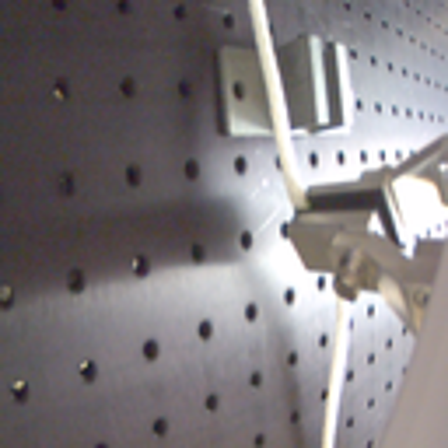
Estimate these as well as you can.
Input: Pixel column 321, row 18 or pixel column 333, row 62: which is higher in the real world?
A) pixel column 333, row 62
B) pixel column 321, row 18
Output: A)
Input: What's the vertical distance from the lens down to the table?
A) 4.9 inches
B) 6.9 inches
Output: A)
